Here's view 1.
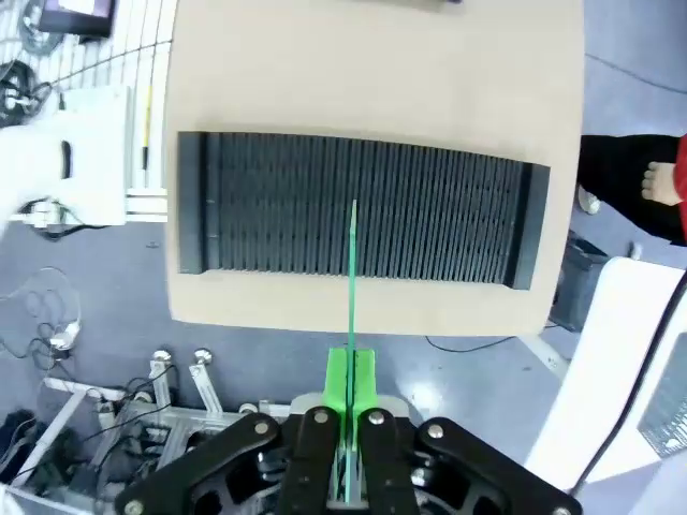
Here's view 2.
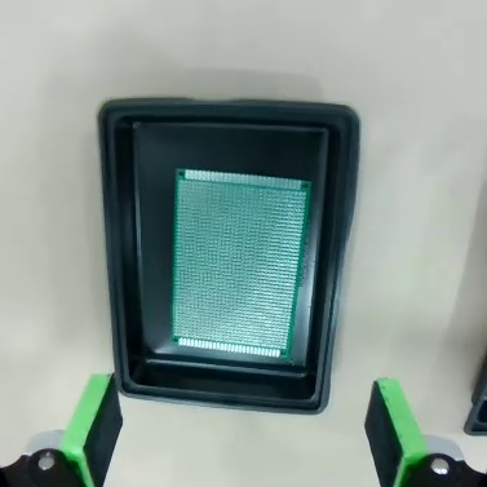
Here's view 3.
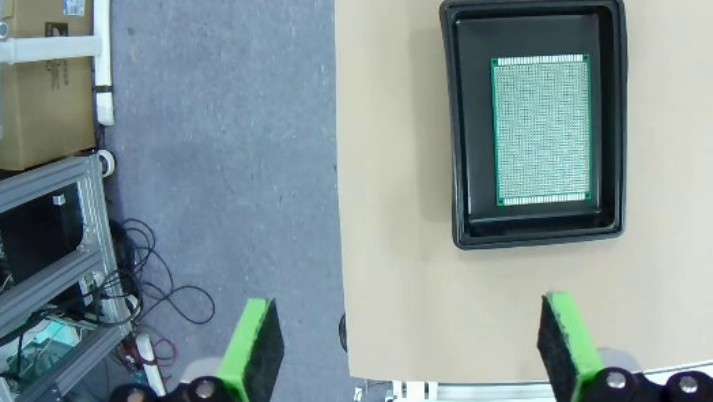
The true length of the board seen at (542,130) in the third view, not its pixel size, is 119 millimeters.
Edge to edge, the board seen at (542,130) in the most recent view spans 81 millimeters.
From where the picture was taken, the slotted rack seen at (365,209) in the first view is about 484 millimeters away.
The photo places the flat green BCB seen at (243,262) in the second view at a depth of 287 millimeters.
